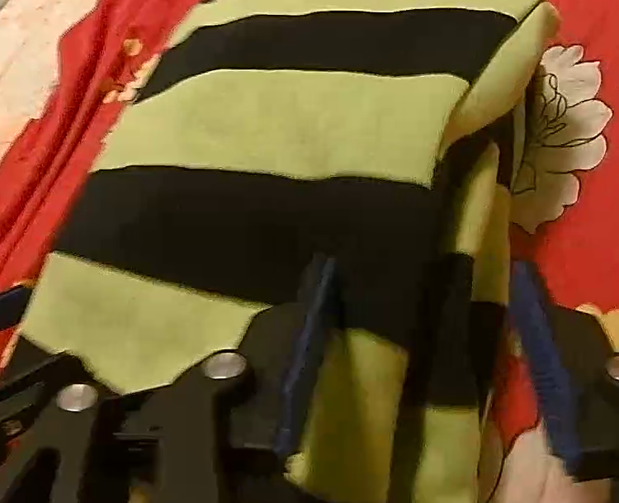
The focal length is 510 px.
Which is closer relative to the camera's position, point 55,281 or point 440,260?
point 440,260

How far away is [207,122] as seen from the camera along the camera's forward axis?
172 mm

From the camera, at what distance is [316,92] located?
152mm

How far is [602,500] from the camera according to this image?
122 millimetres

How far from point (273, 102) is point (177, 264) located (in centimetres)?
6.1

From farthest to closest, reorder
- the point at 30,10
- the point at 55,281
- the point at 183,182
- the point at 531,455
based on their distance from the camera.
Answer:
the point at 30,10, the point at 55,281, the point at 183,182, the point at 531,455

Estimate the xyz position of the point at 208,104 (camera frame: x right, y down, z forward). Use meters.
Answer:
(-0.038, -0.051, 0.176)

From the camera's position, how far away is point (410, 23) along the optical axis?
0.511 ft

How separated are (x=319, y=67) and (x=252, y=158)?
0.123 feet

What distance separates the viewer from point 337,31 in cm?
16.5

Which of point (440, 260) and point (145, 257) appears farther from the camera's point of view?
point (145, 257)

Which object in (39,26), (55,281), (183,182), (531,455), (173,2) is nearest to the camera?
(531,455)

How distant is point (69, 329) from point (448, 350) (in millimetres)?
142

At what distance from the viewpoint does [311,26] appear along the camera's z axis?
17.3 centimetres

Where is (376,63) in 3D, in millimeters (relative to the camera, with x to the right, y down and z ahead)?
(20, -58, 149)

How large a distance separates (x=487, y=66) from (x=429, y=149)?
0.036m

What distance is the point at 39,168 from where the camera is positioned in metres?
0.359

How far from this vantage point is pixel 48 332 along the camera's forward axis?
190 millimetres

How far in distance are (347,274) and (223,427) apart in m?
0.060

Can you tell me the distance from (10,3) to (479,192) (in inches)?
41.23

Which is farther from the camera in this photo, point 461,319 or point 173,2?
point 173,2

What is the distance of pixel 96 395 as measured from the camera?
0.081 meters

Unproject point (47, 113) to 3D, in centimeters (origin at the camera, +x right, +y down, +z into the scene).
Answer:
(-24.3, -10.7, 40.3)
